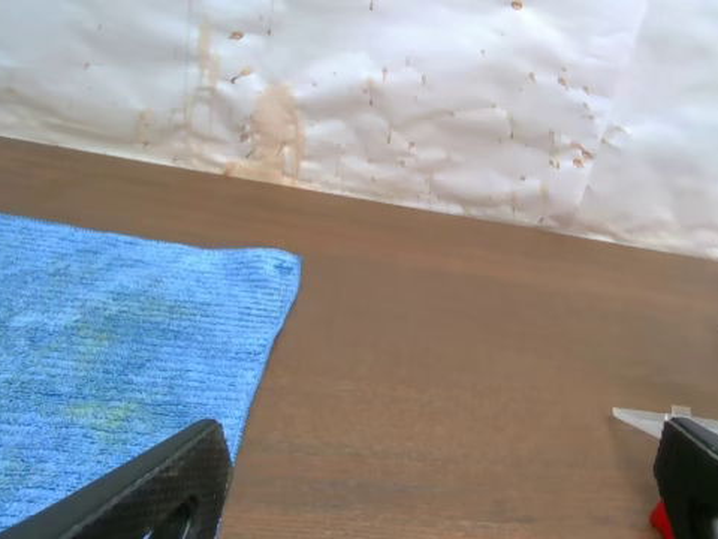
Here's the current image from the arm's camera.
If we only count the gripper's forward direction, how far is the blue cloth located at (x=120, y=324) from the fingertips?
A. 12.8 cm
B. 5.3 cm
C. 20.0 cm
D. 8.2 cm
C. 20.0 cm
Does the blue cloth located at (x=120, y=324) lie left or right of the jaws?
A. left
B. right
A. left
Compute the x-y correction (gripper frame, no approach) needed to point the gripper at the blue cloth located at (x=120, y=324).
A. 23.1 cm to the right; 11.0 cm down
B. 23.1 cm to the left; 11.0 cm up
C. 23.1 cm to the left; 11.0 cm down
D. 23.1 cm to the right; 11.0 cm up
C. 23.1 cm to the left; 11.0 cm down
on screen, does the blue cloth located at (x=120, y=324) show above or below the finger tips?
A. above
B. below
A. above
